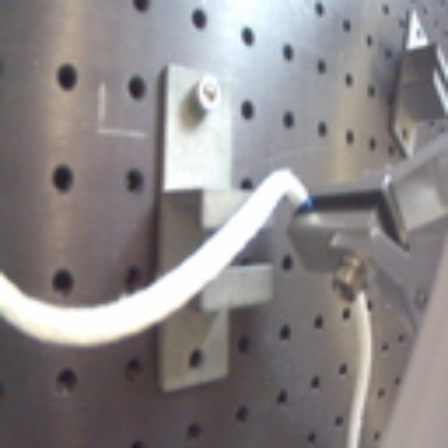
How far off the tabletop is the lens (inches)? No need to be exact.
5 inches

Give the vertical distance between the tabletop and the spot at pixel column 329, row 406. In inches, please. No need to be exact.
0 inches

